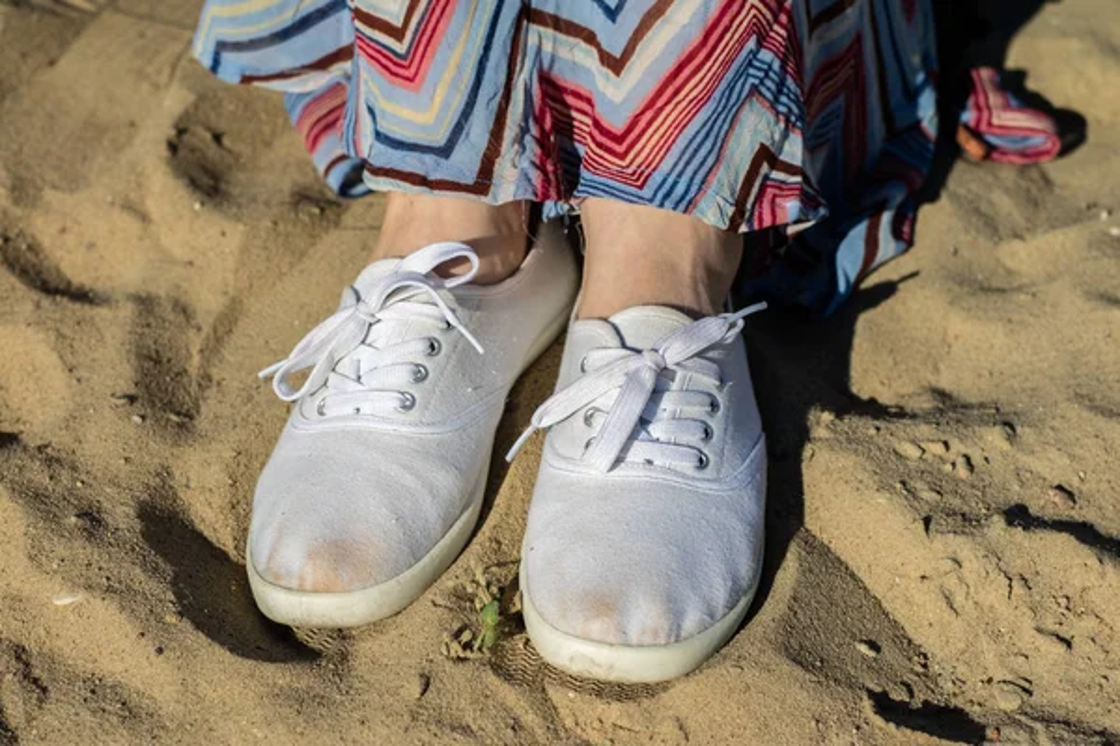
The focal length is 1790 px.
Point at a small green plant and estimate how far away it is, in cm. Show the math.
Location: (484, 620)
Opposite edges: (462, 659), (497, 582)
Span in the image = √((497 − 462)² + (659 − 582)²) = 85 px
Physical span ≈ 3.4 cm
Distance = focal length × physical span / span in the image = 1790 × 3.4 / 85 = 71.6 cm
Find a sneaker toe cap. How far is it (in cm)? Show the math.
Location: (641, 566)
Opposite edges: (525, 573), (760, 558)
Span in the image = √((760 − 525)² + (573 − 558)²) = 235 px
Physical span ≈ 9.3 cm
Distance = focal length × physical span / span in the image = 1790 × 9.3 / 235 = 70.8 cm
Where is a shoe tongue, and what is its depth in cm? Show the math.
Location: (618, 334)
Opposite edges: (564, 355), (680, 312)
Span in the image = √((680 − 564)² + (355 − 312)²) = 124 px
Physical span ≈ 5.2 cm
Distance = focal length × physical span / span in the image = 1790 × 5.2 / 124 = 75.1 cm
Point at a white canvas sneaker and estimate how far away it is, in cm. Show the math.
Location: (396, 431)
Opposite edges: (280, 621), (546, 226)
Span in the image = √((546 − 280)² + (621 − 226)²) = 476 px
Physical span ≈ 20.0 cm
Distance = focal length × physical span / span in the image = 1790 × 20.0 / 476 = 75.2 cm
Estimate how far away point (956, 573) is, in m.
0.730
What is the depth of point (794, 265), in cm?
87.7
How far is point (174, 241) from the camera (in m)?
0.927
